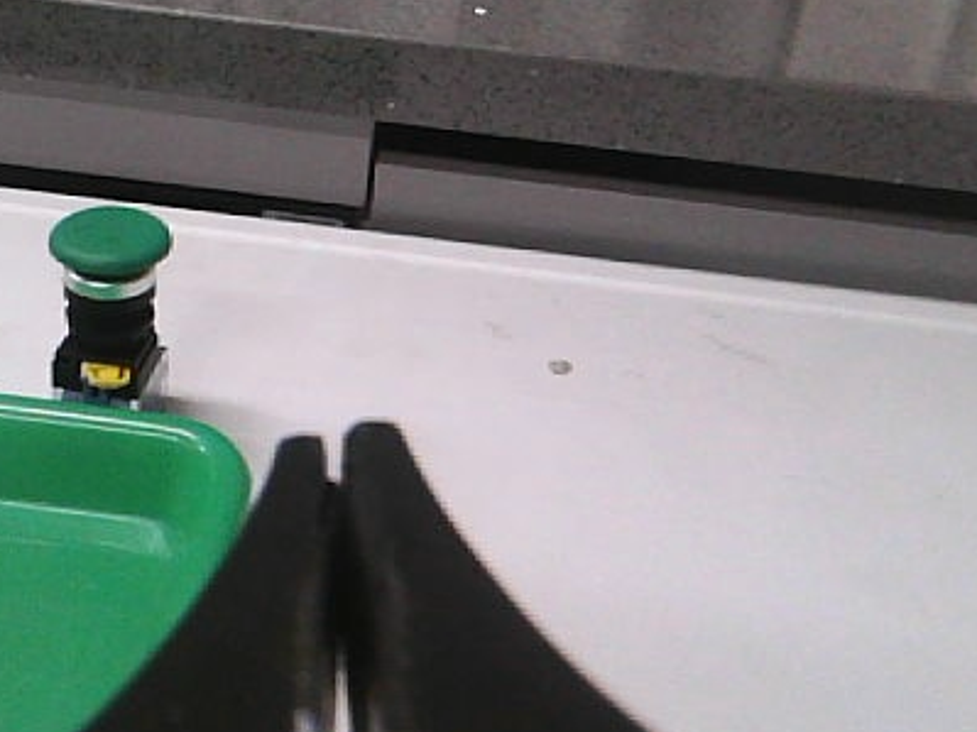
lateral delta fingertips to the green button
(Unit: centimeters) Digits only. Use signs: + is right. -> -7.3
Along the direction of approach, how far does the green button lie ahead of the tips (centimeters)? Digits only. -> 24.9
